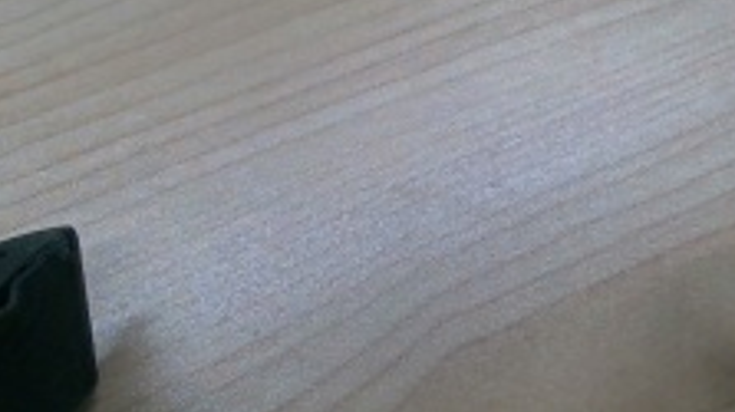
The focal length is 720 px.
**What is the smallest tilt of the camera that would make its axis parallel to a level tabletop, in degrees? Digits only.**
62

